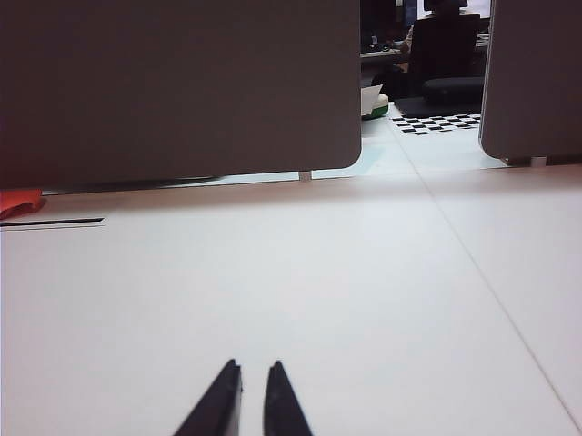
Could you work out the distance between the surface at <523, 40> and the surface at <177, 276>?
614 millimetres

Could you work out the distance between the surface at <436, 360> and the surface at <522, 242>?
242 millimetres

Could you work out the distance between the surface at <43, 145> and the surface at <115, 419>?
601 millimetres

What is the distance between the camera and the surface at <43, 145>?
741 millimetres

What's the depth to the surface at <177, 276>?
491 millimetres

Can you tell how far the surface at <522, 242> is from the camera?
503 millimetres

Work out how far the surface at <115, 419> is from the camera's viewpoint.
311 millimetres

